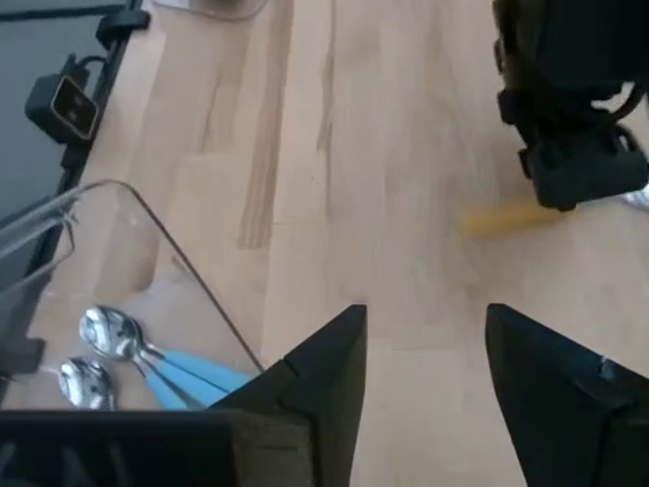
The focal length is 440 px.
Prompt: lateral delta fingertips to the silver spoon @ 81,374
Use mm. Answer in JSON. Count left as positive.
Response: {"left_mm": 222}

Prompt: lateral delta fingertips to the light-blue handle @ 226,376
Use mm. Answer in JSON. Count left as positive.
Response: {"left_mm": 119}

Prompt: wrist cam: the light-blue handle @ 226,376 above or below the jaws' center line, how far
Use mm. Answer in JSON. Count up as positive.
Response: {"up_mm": -132}

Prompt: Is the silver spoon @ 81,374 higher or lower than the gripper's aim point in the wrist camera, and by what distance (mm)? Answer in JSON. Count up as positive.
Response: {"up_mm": -134}

